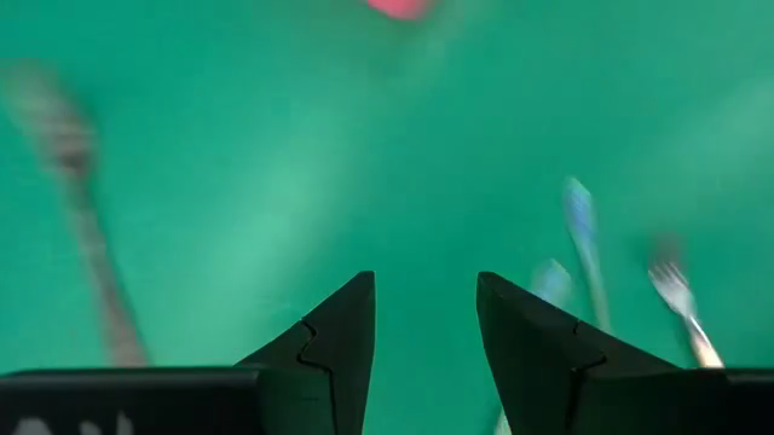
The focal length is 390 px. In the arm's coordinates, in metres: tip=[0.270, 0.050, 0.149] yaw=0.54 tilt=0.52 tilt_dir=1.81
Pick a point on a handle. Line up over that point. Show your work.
Handle: pixel (705, 352)
Going straight down, the gripper lands at: (368, 283)
Gap right in the picture ≈ 0.253 m
Gap up in the picture ≈ -0.053 m
Picture right, in the arm's axes = (cos(yaw), sin(yaw)) = (cos(0.54), sin(0.54)) = (0.858, 0.514)
Picture up, in the arm's axes = (-sin(yaw), cos(yaw)) = (-0.514, 0.858)
Move = gap right · picture right + gap up · picture up = 0.253 · (0.858, 0.514) + (-0.053) · (-0.514, 0.858) = (0.244, 0.085) m
Target = tip + move = (0.270, 0.050) + (0.244, 0.085) = (0.514, 0.135) m
Length of the move = √(0.244² + 0.085²) = 0.258 m
Lined up before the move (within 0.02 m)? 0.258 ≥ 0.02, so no
